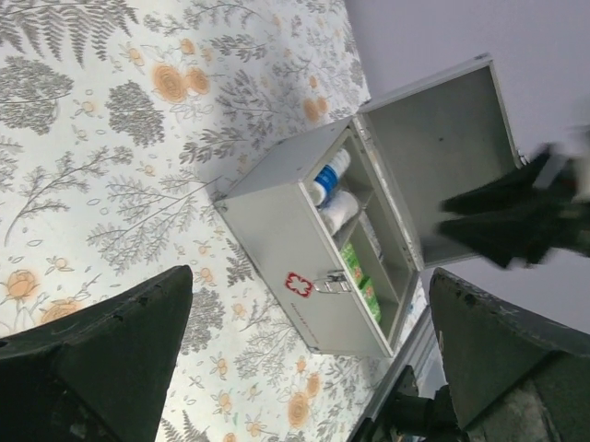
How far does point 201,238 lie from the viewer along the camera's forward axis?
1.380 ft

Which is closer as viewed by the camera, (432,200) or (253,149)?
(253,149)

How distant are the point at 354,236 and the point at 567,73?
50.6 centimetres

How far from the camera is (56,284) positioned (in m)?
0.306

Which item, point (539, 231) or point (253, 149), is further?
point (253, 149)

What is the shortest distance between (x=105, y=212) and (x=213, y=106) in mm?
185

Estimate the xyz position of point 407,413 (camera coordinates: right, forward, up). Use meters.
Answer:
(0.188, 0.643, -0.321)

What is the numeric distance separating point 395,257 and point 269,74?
31.3 centimetres

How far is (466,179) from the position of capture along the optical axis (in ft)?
1.682

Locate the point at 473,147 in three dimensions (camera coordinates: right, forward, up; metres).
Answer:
(0.223, 0.485, 0.092)

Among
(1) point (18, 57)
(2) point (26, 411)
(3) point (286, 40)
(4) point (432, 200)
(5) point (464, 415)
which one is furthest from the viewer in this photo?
(3) point (286, 40)

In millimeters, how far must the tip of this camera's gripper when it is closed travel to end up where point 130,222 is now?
261

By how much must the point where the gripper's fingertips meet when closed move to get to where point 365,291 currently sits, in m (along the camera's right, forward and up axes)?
(0.081, 0.329, -0.065)

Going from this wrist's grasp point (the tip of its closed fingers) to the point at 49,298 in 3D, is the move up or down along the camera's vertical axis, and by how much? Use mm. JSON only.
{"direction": "down", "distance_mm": 38}

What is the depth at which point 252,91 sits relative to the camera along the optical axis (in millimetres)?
523

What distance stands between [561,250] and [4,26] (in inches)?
34.86

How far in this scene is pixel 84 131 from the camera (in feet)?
1.119

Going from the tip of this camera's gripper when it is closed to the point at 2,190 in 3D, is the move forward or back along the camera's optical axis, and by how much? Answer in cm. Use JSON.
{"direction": "forward", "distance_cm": 14.0}

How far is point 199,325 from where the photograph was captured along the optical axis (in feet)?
1.319

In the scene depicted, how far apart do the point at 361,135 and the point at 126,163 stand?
0.270 metres

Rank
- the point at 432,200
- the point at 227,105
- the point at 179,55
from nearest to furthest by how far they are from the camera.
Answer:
1. the point at 179,55
2. the point at 227,105
3. the point at 432,200

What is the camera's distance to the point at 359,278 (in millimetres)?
463

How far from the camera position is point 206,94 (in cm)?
45.9

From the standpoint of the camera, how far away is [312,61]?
658mm

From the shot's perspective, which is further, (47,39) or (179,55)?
(179,55)

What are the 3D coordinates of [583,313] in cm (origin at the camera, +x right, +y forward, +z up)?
(57.7, 75.8, -18.5)

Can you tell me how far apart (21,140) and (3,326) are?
13.5 centimetres
